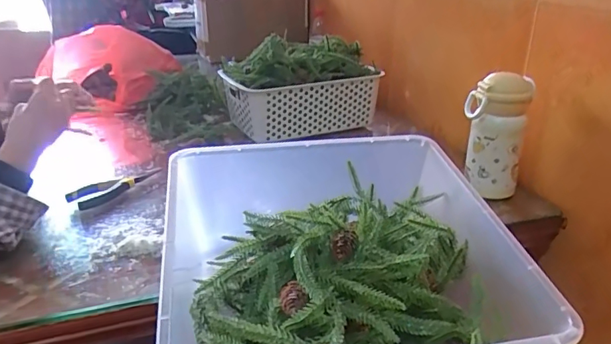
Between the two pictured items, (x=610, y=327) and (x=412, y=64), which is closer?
(x=610, y=327)

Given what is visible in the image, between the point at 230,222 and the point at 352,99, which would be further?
the point at 352,99

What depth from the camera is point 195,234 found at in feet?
1.939

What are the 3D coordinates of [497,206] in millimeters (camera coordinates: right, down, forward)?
(289, 53, 746)

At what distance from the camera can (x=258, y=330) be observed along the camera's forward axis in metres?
0.358

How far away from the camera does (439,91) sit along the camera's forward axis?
50.22 inches

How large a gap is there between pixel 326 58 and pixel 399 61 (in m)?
0.300

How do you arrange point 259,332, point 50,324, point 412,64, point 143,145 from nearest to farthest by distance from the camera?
point 259,332
point 50,324
point 143,145
point 412,64

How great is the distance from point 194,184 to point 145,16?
2307mm

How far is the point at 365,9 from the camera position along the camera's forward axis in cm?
128.4

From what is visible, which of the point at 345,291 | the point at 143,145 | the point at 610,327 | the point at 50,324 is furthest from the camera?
the point at 143,145

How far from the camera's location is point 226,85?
1.066 m

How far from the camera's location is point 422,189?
0.600 metres

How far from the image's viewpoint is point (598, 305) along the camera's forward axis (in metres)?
0.699

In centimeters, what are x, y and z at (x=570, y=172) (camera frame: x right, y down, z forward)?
(41.5, 0.1, 77.4)

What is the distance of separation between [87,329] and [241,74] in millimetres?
604

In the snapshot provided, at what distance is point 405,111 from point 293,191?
790mm

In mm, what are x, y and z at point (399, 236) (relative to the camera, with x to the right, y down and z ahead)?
(94, 65, 495)

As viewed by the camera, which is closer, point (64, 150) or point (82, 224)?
point (82, 224)

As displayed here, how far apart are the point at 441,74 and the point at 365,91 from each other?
33.8 cm

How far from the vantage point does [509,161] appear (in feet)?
2.394

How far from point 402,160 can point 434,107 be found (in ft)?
2.495

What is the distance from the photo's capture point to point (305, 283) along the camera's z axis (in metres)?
0.394
